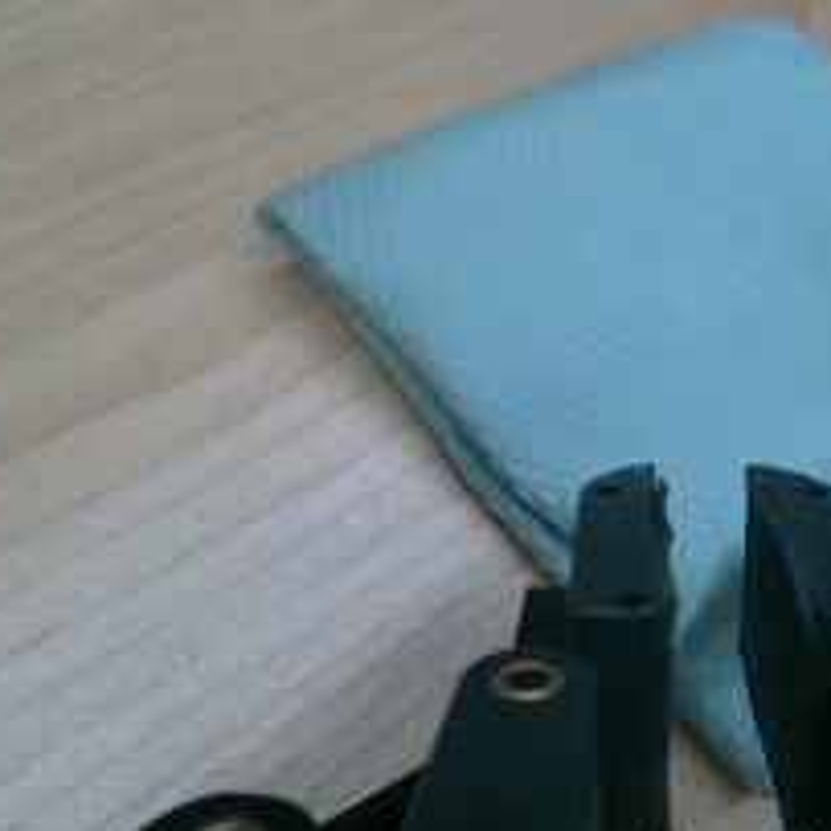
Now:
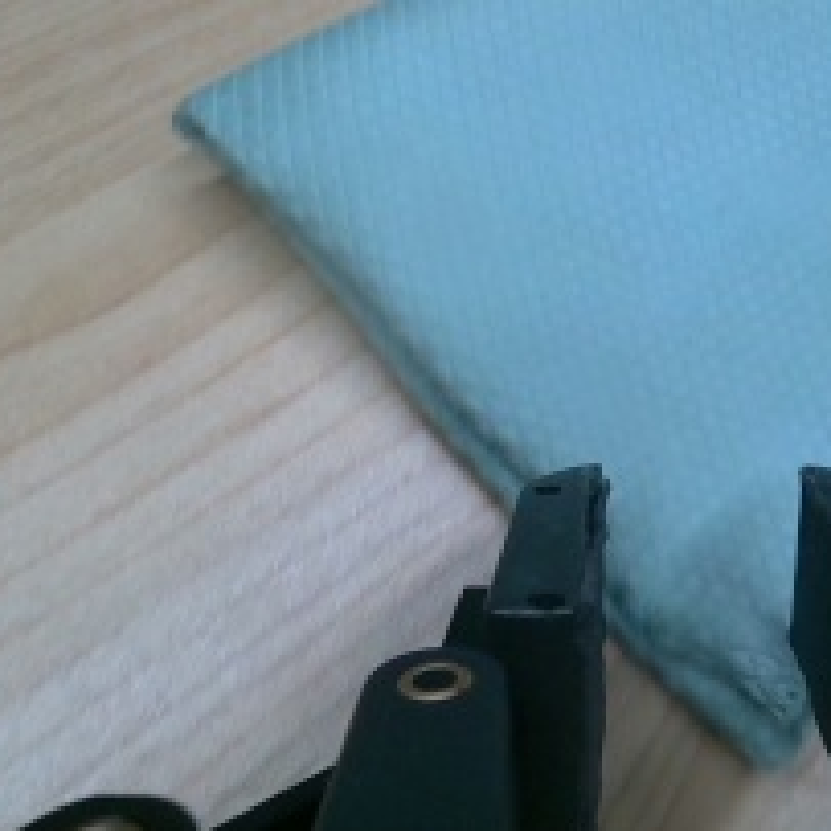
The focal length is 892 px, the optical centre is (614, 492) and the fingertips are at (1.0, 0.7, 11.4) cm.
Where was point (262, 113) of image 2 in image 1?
[338, 214]
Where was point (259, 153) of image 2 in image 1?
[336, 249]
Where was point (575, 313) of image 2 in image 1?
[598, 399]
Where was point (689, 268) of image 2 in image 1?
[697, 363]
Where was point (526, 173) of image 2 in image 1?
[558, 277]
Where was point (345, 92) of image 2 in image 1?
[411, 199]
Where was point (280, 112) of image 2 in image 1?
[355, 214]
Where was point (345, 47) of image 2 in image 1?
[411, 161]
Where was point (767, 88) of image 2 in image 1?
[768, 209]
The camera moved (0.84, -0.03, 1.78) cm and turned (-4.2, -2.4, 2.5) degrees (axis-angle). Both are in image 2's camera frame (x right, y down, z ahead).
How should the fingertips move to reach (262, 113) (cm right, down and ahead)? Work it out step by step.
Same point in image 1: (338, 214)
Lens distortion: small
Without the rotation = (338, 214) rotated by (4.2, 2.4, -2.5) degrees = (359, 156)
Parallax in x = 359 - 262 = 97 px
Pixels from centre = 359 - 614 = -255 px
Depth = (focal length × move right - pixels from centre × move ahead) / parallax = (892 × 0.84 - (-255) × 1.78) / 97 = (749.28 - (-453.9)) / 97 = 1203.18 / 97 = 12.4 cm
Right of the camera = (x - centre x) × depth / focal length = (262 - 614) × 12.4 / 892 = -4.9 cm
Down from the camera = (y - centre y) × depth / focal length = (113 - 492) × 12.4 / 892 = -5.3 cm
Offset = (right, down, depth) - fingertips = (-4.9, -5.3, 12.4) - (1.0, 0.7, 11.4) = (-5.9, -6.0, 1.0) cm
Would closing now pinch that exact spot? no
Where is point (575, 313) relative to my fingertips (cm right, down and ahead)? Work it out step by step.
Same point in image 1: (598, 399)
Lens distortion: small
Without the rotation = (598, 399) rotated by (4.2, 2.4, -2.5) degrees = (630, 332)
Parallax in x = 630 - 575 = 55 px
Pixels from centre = 630 - 614 = 16 px
Depth = (focal length × move right - pixels from centre × move ahead) / parallax = (892 × 0.84 - 16 × 1.78) / 55 = (749.28 - 28.48) / 55 = 720.8 / 55 = 13.1 cm
Right of the camera = (x - centre x) × depth / focal length = (575 - 614) × 13.1 / 892 = -0.6 cm
Down from the camera = (y - centre y) × depth / focal length = (313 - 492) × 13.1 / 892 = -2.6 cm
Offset = (right, down, depth) - fingertips = (-0.6, -2.6, 13.1) - (1.0, 0.7, 11.4) = (-1.6, -3.3, 1.7) cm
Would closing now pinch that exact spot? no
